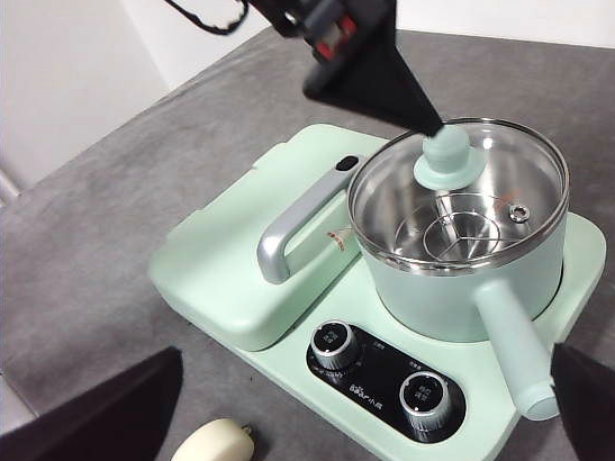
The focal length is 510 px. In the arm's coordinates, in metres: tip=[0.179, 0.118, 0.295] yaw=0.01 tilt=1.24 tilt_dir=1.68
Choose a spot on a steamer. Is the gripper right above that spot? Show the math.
Steamer: pixel (464, 235)
Going straight down, the gripper lands: below the image
Offset right in the image ≈ 0.032 m
Offset up in the image ≈ 0.211 m
Image right, in the arm's axes = (cos(yaw), sin(yaw)) = (cos(0.01), sin(0.01)) = (1.000, 0.010)
Image up, in the arm's axes = (-sin(yaw), cos(yaw)) = (-0.010, 1.000)
Move = offset right * image right + offset up * image up = 0.032 * (1.000, 0.010) + 0.211 * (-0.010, 1.000) = (0.030, 0.211) m
Goal = tip + move = (0.179, 0.118) + (0.030, 0.211) = (0.209, 0.329) m
Length of the move = sqrt(0.030^2 + 0.211^2) = 0.213 m
Lined up (within 0.02 m)? 0.213 >= 0.02, so no
